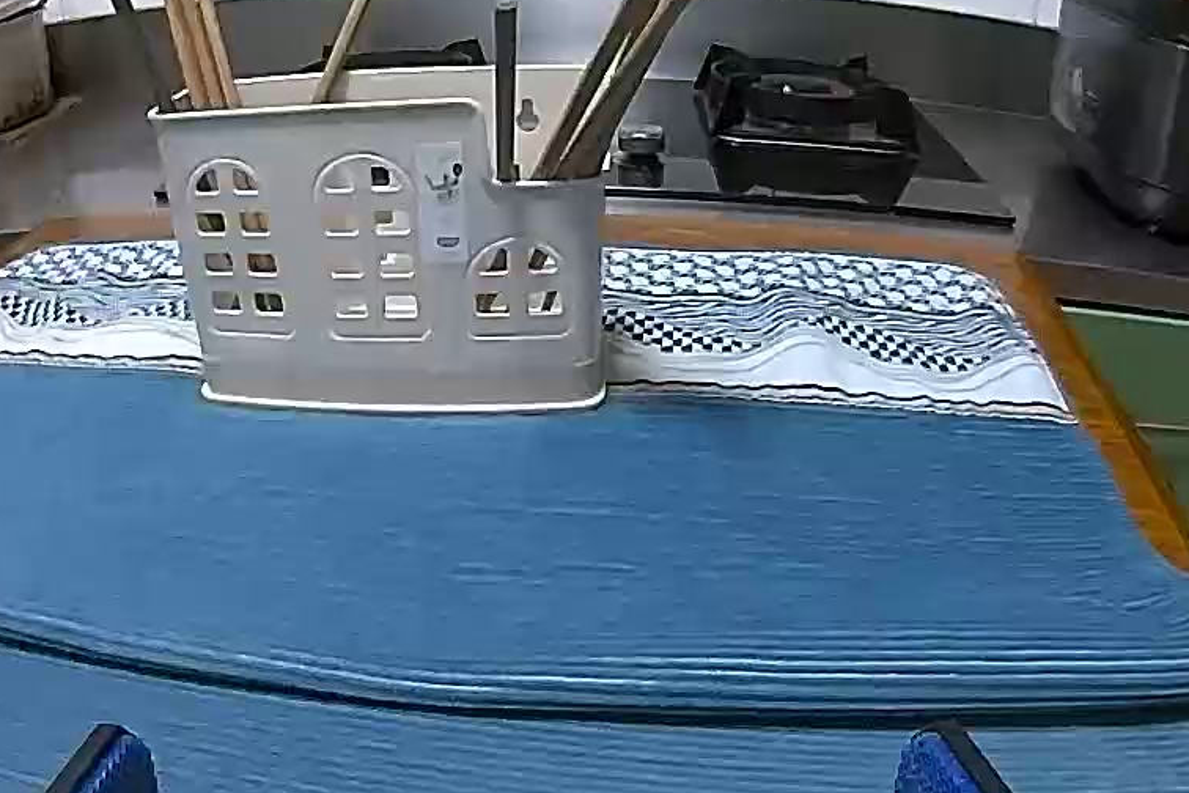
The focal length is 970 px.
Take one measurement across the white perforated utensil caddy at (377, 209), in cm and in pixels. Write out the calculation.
Actual size ≈ 15.5 cm
Opposite edges: (375, 71), (380, 410)
Size in the image = sqrt((380 - 375)^2 + (410 - 71)^2) = 339 px
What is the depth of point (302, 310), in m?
0.414
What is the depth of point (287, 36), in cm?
113.1
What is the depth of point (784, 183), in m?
0.779
